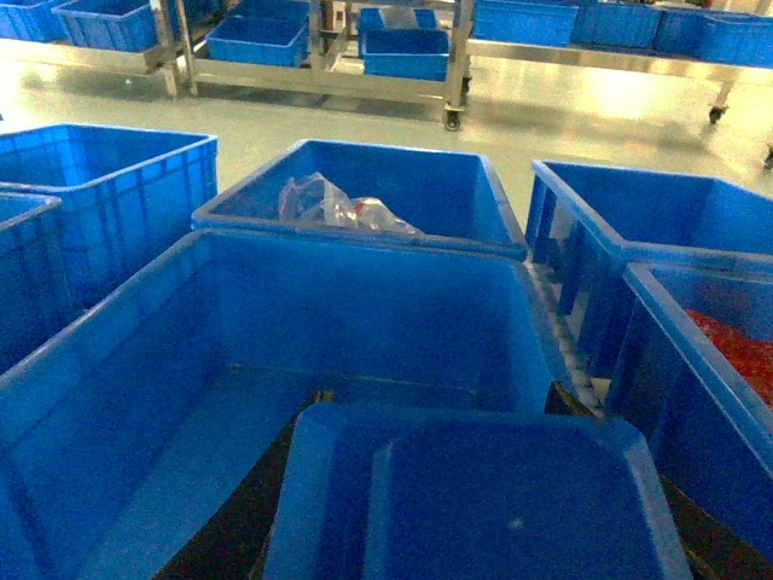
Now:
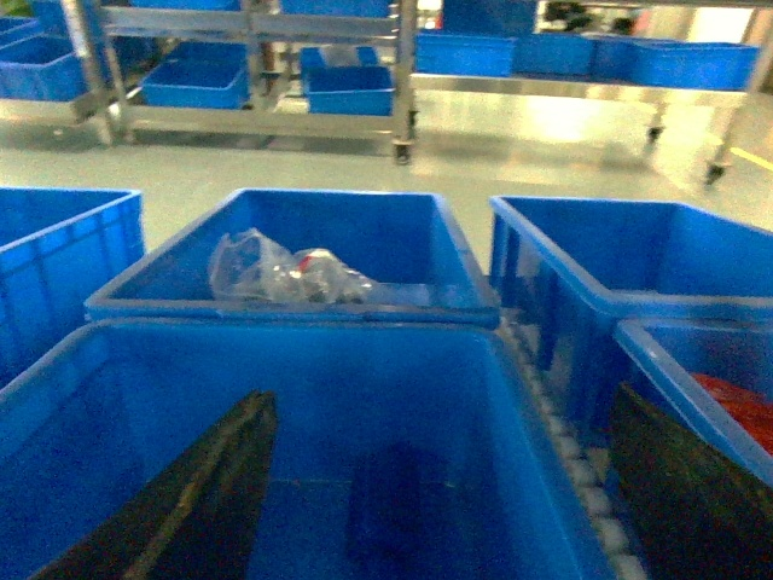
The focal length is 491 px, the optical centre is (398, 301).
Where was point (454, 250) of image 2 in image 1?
[494, 201]
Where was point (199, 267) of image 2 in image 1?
[270, 203]
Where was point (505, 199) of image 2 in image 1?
[546, 164]
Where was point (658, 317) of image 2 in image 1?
[664, 262]
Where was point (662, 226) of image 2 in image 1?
[697, 199]
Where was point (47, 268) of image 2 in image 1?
[146, 195]
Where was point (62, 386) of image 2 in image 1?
[180, 271]
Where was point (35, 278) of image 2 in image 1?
[137, 201]
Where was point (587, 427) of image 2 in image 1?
[594, 360]
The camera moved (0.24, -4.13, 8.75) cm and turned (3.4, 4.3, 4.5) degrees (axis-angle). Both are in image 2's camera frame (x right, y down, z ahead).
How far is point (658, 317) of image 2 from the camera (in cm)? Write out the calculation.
Match in image 1: (664, 262)
Lens distortion: small
With the camera's turn undone = (664, 262) rotated by (-3.4, -4.3, -4.5) degrees = (615, 274)
Parallax in x = 615 − 658 = -43 px
Pixels from centre = 615 − 398 = 217 px
Depth = (focal length × move right − pixels from centre × move ahead) / parallax = (491 × 0.24 − 217 × 8.75) / (-43) = (117.84 − 1898.75) / (-43) = -1780.91 / (-43) = 41.4 cm
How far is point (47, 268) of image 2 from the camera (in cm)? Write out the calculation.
Match in image 1: (146, 195)
Lens distortion: small
With the camera's turn undone = (146, 195) rotated by (-3.4, -4.3, -4.5) degrees = (94, 243)
Parallax in x = 94 − 47 = 47 px
Pixels from centre = 94 − 398 = -304 px
Depth = (focal length × move right − pixels from centre × move ahead) / parallax = (491 × 0.24 − (-304) × 8.75) / 47 = (117.84 − (-2660)) / 47 = 2777.84 / 47 = 59.1 cm
